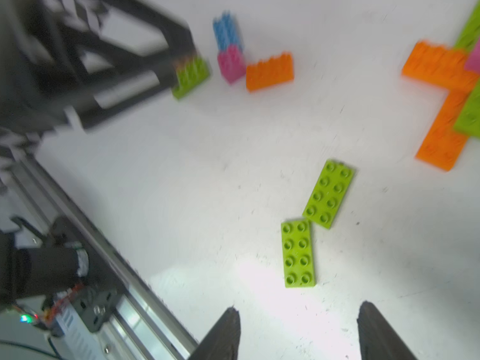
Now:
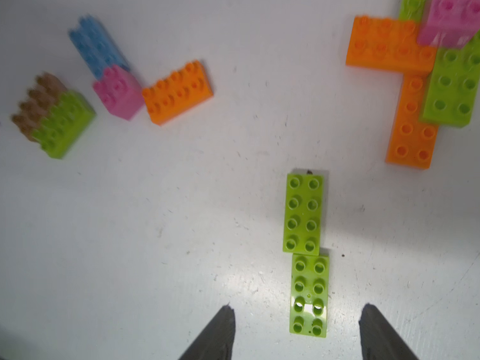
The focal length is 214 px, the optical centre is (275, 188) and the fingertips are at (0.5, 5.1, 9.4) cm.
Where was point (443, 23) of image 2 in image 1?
out of view
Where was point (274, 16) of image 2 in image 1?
[357, 32]
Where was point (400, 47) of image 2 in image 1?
[448, 69]
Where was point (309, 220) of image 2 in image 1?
[331, 198]
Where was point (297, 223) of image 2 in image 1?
[320, 198]
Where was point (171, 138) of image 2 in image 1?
[255, 103]
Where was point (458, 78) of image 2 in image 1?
out of view
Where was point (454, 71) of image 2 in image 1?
out of view
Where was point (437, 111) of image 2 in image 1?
[467, 121]
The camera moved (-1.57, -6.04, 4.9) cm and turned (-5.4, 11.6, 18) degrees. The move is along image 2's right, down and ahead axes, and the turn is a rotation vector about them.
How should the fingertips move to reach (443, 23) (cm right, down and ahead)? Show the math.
Same point in image 1: out of view, so can't triangulate
Estimated depth ≈ 13.9 cm
Right of the camera ≈ 10.9 cm
Down from the camera ≈ -10.0 cm
From the fingertips = (right, down, depth) − fingertips = (10.9, -10.0, 13.9) − (0.5, 5.1, 9.4) = (10.4, -15.1, 4.5) cm
Would closing now pinch that exact spot? no
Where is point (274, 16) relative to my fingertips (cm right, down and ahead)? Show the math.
Same point in image 1: (357, 32)
Lens distortion: small, but non-square pixels can throw off triangulation
Estimated depth ≈ 18.5 cm
Right of the camera ≈ -0.1 cm
Down from the camera ≈ -13.9 cm
From the fingertips = (right, down, depth) − fingertips = (-0.1, -13.9, 18.5) − (0.5, 5.1, 9.4) = (-0.6, -19.0, 9.1) cm
Would closing now pinch that exact spot? no
